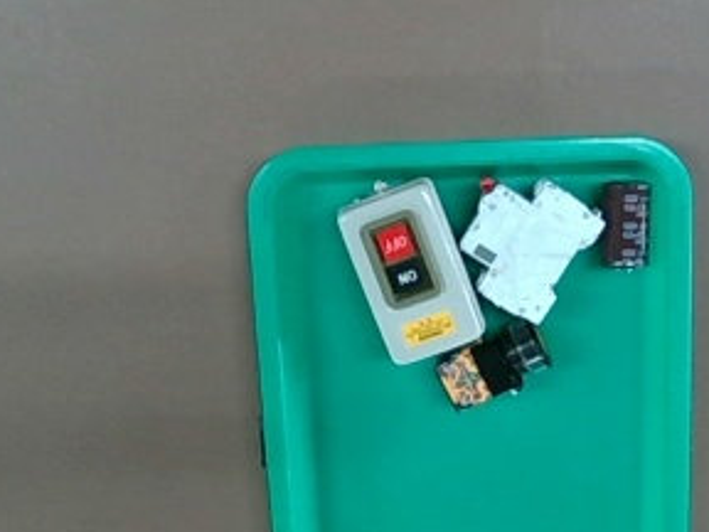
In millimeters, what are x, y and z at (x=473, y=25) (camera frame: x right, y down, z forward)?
(71, -141, 561)

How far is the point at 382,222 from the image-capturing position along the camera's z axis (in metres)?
0.544

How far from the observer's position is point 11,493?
65.1 centimetres

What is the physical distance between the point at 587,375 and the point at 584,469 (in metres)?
0.064

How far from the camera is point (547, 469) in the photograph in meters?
0.607

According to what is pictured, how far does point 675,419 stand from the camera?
1.897ft

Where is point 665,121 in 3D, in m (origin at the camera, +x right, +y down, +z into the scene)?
(0.187, -0.086, 0.559)

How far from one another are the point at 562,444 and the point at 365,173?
0.702ft

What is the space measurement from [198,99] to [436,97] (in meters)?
0.144

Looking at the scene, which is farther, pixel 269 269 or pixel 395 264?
pixel 269 269

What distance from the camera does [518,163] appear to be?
56.2 centimetres

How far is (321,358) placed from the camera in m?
0.608

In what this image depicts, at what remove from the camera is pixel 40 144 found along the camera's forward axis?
60.3 cm

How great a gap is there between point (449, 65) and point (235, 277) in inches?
7.31

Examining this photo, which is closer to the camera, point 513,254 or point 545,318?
point 513,254

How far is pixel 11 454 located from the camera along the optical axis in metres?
0.646

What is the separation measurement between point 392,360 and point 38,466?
24.5cm

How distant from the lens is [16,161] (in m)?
0.607

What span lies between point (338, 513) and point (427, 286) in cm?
18.2

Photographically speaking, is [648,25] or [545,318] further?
[545,318]

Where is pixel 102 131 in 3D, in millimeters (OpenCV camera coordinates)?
(-151, -81, 598)
